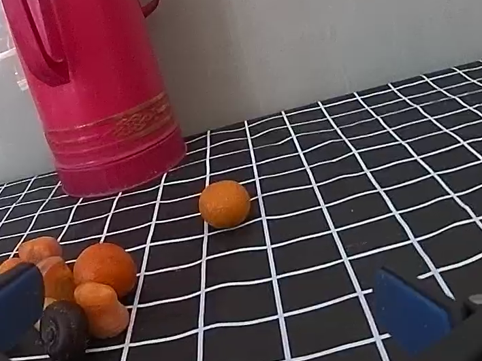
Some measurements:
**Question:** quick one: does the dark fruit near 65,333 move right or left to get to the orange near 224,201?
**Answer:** right

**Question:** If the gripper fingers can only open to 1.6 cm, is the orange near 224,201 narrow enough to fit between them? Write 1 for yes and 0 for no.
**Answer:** 0

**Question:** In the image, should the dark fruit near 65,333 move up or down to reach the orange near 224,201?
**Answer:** up

